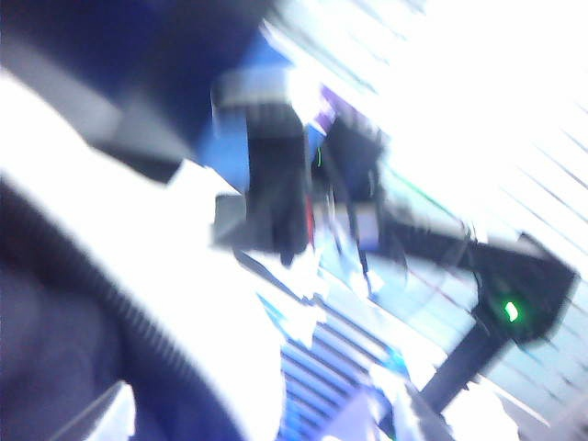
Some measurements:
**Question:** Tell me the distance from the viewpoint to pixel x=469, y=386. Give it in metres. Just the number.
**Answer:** 0.54

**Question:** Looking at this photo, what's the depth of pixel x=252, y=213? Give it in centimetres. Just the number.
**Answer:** 28

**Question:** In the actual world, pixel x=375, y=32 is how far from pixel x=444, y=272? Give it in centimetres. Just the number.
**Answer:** 64

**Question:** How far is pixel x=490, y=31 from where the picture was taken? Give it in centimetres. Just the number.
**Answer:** 88

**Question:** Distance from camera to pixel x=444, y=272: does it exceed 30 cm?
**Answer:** Yes

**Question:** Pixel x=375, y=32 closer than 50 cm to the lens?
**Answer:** No

